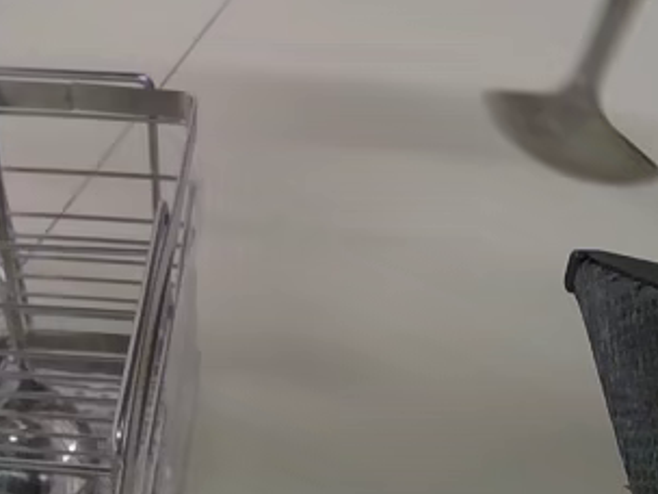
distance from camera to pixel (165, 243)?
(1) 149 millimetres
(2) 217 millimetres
2
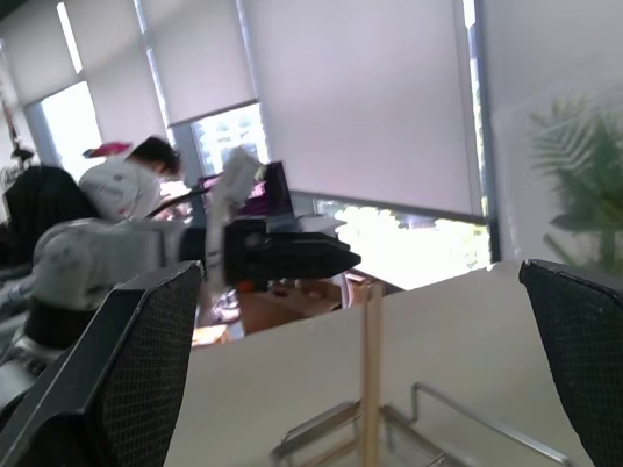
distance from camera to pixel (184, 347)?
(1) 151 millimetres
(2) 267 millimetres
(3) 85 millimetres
3
